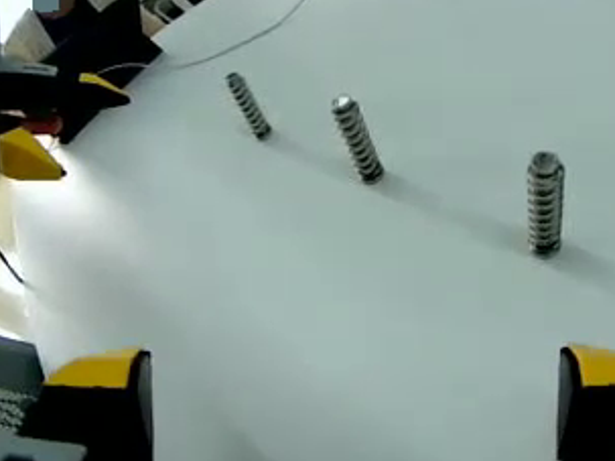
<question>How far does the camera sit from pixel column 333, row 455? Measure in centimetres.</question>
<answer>About 16.6 centimetres</answer>
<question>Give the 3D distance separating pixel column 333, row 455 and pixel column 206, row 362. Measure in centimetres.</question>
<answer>About 9.0 centimetres</answer>
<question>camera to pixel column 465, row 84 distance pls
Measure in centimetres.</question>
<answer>About 28.1 centimetres</answer>
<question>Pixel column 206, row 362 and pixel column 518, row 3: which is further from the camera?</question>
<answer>Pixel column 518, row 3</answer>
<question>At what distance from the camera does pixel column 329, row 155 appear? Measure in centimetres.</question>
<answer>About 29.2 centimetres</answer>
